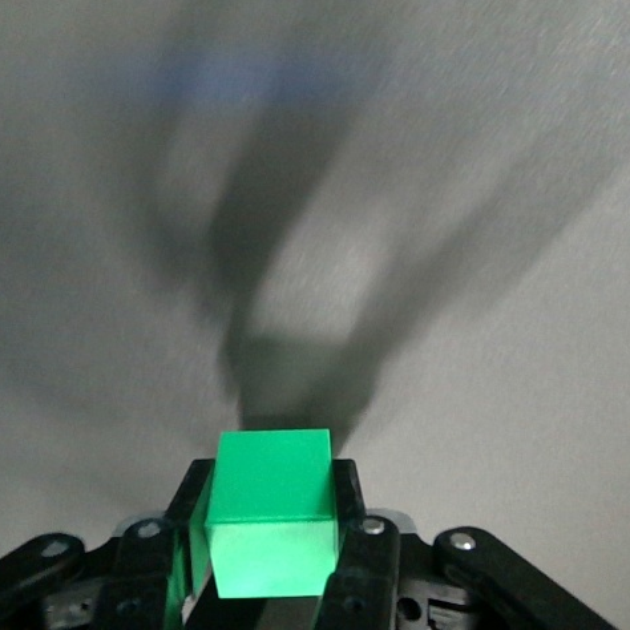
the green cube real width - 3.2 centimetres.
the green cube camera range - 13.2 centimetres.
